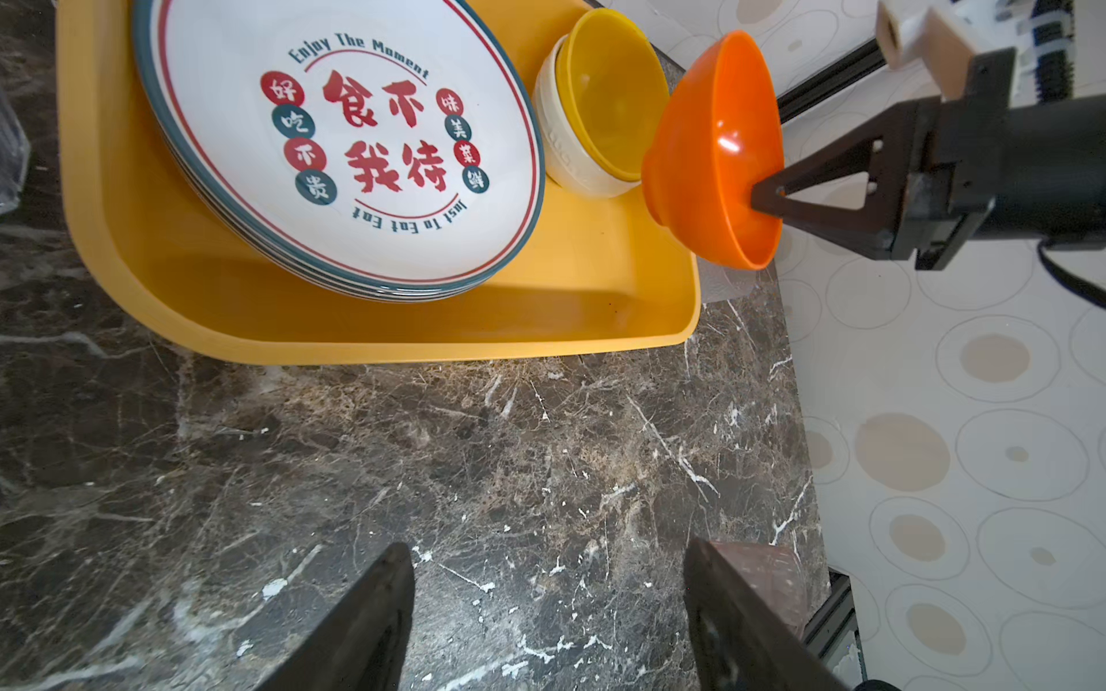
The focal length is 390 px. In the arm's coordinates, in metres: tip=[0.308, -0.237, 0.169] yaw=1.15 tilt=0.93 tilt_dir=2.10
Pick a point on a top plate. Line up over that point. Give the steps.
Top plate: at (347, 116)
Going straight down, the gripper lands at: (367, 503)
Gap right in the image ≈ -0.039 m
Gap up in the image ≈ 0.194 m
Image right, in the arm's axes = (cos(yaw), sin(yaw)) = (cos(1.15), sin(1.15)) = (0.408, 0.913)
Image up, in the arm's axes = (-sin(yaw), cos(yaw)) = (-0.913, 0.408)
Move = gap right * image right + gap up * image up = -0.039 * (0.408, 0.913) + 0.194 * (-0.913, 0.408) = (-0.193, 0.044) m
Target = tip + move = (0.308, -0.237) + (-0.193, 0.044) = (0.115, -0.193) m
Distance to move = sqrt((-0.193)^2 + 0.044^2) = 0.198 m
Lined up to begin with (within 0.02 m)? 0.198 >= 0.02, so no
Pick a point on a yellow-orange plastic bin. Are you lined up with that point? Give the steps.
Yellow-orange plastic bin: at (597, 289)
Going straight down, the gripper lands at: (367, 503)
Gap right in the image ≈ 0.178 m
Gap up in the image ≈ 0.158 m
Image right, in the arm's axes = (cos(yaw), sin(yaw)) = (cos(1.15), sin(1.15)) = (0.408, 0.913)
Image up, in the arm's axes = (-sin(yaw), cos(yaw)) = (-0.913, 0.408)
Move = gap right * image right + gap up * image up = 0.178 * (0.408, 0.913) + 0.158 * (-0.913, 0.408) = (-0.072, 0.227) m
Target = tip + move = (0.308, -0.237) + (-0.072, 0.227) = (0.236, -0.010) m
Distance to move = sqrt((-0.072)^2 + 0.227^2) = 0.238 m
Lined up (within 0.02 m)? 0.238 >= 0.02, so no
